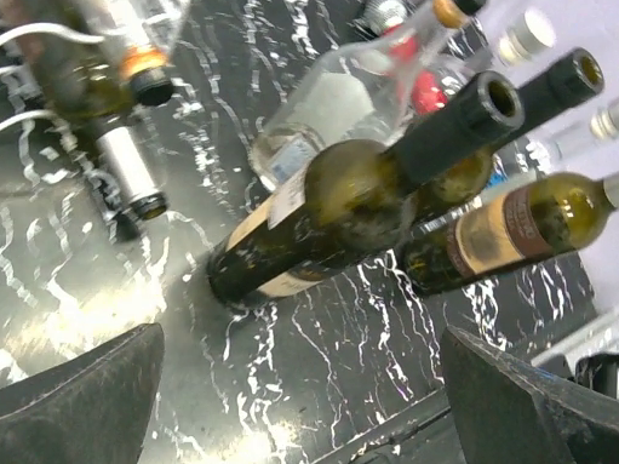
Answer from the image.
If this image were split down the middle into two tiles, which tile would lack the dark bottle at <573, 80>, left or right?
Answer:
left
If you stood facing the lens, would the dark bottle at <573, 80> be on your right compared to the wine bottle at <353, 93>?
Answer:
no
